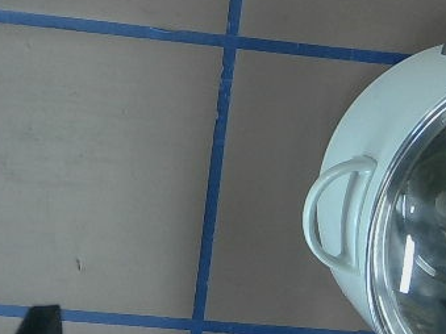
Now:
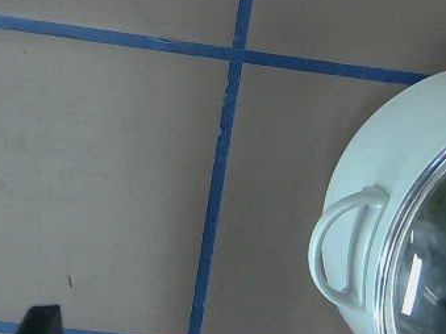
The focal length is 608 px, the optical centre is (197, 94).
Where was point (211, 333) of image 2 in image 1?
[215, 311]
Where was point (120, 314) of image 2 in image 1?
[127, 295]
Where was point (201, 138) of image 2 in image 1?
[200, 122]
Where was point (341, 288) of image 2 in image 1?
[336, 254]
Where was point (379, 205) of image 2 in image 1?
[368, 171]
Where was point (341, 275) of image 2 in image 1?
[336, 242]
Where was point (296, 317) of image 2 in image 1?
[297, 293]
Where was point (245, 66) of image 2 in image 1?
[238, 51]
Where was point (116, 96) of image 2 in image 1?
[117, 84]
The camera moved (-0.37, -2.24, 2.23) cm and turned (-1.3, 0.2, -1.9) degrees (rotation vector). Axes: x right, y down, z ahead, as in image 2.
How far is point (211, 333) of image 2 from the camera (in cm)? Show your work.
Match in image 1: (215, 311)
Lens distortion: small
Without the rotation = (215, 311) rotated by (1.3, -0.2, 1.9) degrees = (206, 296)
Shift in y = 296 - 333 = -37 px
Pixels from centre = 296 - 94 = 202 px
Depth = (focal length · move down - pixels from centre · move ahead) / shift = (608 · (-2.24) - 202 · 2.23) / (-37) = (-1361.92 - 450.46) / (-37) = -1812.38 / (-37) = 49.0 cm
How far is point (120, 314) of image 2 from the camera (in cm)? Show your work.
Match in image 1: (127, 295)
Lens distortion: small
Without the rotation = (127, 295) rotated by (1.3, -0.2, 1.9) degrees = (119, 277)
Shift in y = 277 - 314 = -37 px
Pixels from centre = 277 - 94 = 183 px
Depth = (focal length · move down - pixels from centre · move ahead) / shift = (608 · (-2.24) - 183 · 2.23) / (-37) = (-1361.92 - 408.09) / (-37) = -1770.01 / (-37) = 47.8 cm
